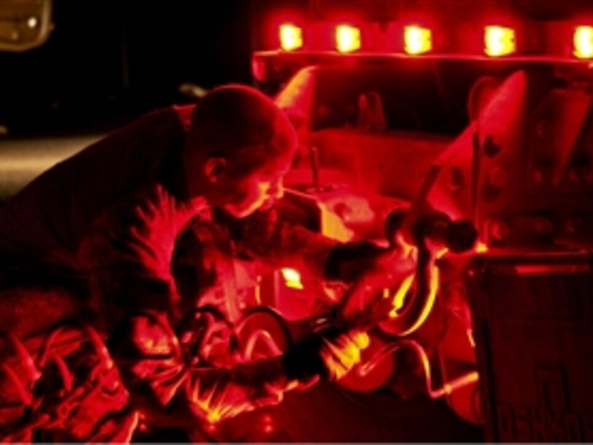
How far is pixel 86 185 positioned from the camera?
4.26 meters

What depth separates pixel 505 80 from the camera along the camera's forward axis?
13.6ft

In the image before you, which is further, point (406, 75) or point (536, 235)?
point (406, 75)

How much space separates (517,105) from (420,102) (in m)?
1.33

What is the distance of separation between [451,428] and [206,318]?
1.38 metres

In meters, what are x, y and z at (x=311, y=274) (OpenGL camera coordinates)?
(0.05, -0.16, -4.53)

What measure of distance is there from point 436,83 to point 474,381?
1298 mm

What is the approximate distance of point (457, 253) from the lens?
4.01 metres

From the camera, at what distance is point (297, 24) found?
15.6 ft

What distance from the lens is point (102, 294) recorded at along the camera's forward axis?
13.3 ft

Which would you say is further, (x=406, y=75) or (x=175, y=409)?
(x=406, y=75)

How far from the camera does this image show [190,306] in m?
4.55

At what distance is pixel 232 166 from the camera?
3981 millimetres

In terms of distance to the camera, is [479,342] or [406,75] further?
[406,75]

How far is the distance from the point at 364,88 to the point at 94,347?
5.19ft

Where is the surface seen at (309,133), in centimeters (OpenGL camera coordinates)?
(5, 31, -520)

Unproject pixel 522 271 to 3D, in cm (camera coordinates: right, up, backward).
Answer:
(59, -13, -388)

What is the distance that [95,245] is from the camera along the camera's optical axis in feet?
13.3

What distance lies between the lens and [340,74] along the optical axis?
5.31 meters

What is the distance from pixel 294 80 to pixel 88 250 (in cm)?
135

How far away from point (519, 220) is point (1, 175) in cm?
800
